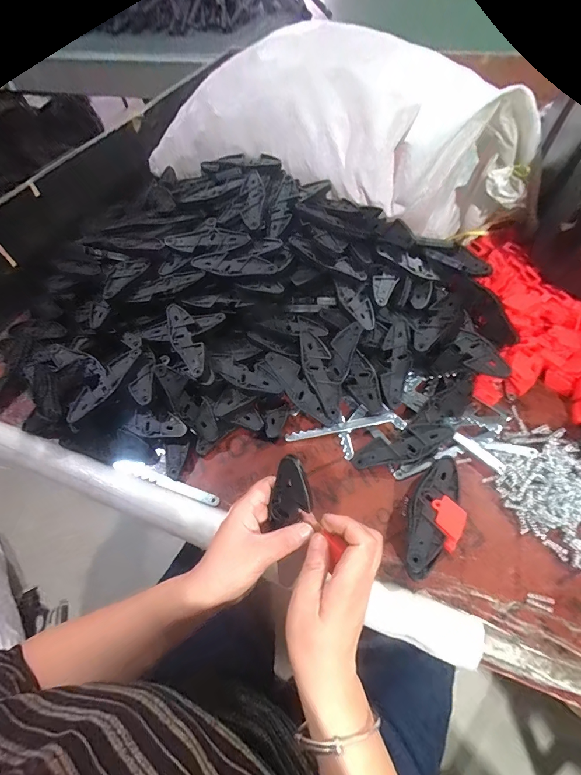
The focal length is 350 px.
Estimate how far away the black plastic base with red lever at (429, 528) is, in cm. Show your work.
Edge pixels: (435, 461), (429, 572)
Physical size ≈ 12.3 cm
Size in the image = √((435 − 429)² + (572 − 461)²) = 111 px
Depth = focal length × physical size / size in the image = 350 × 12.3 / 111 = 38.8 cm
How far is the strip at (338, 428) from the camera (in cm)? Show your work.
Edge pixels: (284, 437), (405, 421)
Physical size ≈ 16.2 cm
Size in the image = √((405 − 284)² + (437 − 421)²) = 122 px
Depth = focal length × physical size / size in the image = 350 × 16.2 / 122 = 46.5 cm
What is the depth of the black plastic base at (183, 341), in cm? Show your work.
Edge pixels: (171, 304), (200, 377)
Physical size ≈ 10.6 cm
Size in the image = √((200 − 171)² + (377 − 304)²) = 79 px
Depth = focal length × physical size / size in the image = 350 × 10.6 / 79 = 47.0 cm
